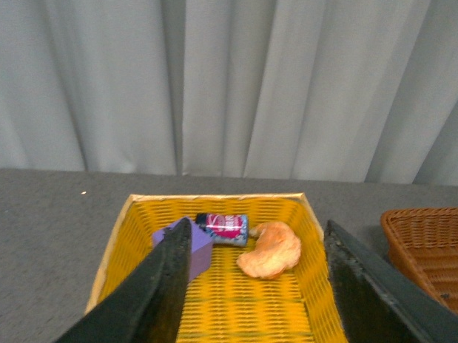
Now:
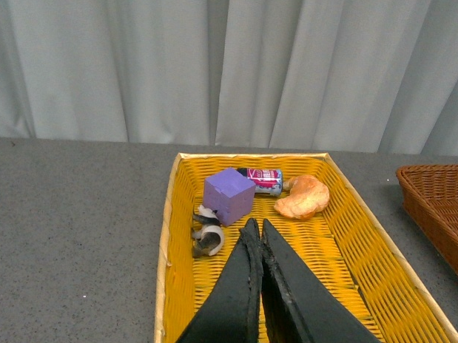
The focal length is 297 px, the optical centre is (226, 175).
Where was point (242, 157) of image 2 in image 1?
[204, 198]
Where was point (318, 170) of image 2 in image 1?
[292, 213]
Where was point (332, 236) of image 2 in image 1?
[302, 301]
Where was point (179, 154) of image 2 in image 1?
[131, 196]
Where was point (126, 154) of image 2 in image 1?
[80, 187]
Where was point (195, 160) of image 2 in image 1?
[150, 202]
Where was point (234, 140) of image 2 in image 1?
[204, 170]
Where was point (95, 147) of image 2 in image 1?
[46, 178]
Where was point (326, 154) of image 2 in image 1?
[302, 195]
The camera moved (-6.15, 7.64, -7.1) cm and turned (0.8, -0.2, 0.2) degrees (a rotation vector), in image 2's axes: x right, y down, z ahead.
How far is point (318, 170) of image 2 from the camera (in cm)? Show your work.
Match in image 1: (292, 213)
Lens distortion: small
Corrected for the turn = (292, 213) rotated by (-0.8, 0.2, -0.2) degrees = (293, 217)
Parallax in y = 217 - 170 = 47 px
Pixels from centre = 217 - 175 = 42 px
Depth = (focal length * move down - pixels from centre * move ahead) / parallax = (297 * 7.64 - 42 * (-7.1)) / 47 = (2269.08 - (-298.2)) / 47 = 2567.28 / 47 = 54.6 cm
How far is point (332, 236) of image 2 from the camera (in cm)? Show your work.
Match in image 1: (302, 301)
Lens distortion: small
Corrected for the turn = (302, 301) rotated by (-0.8, 0.2, -0.2) degrees = (304, 306)
Parallax in y = 306 - 236 = 70 px
Pixels from centre = 306 - 175 = 131 px
Depth = (focal length * move down - pixels from centre * move ahead) / parallax = (297 * 7.64 - 131 * (-7.1)) / 70 = (2269.08 - (-930.1)) / 70 = 3199.18 / 70 = 45.7 cm
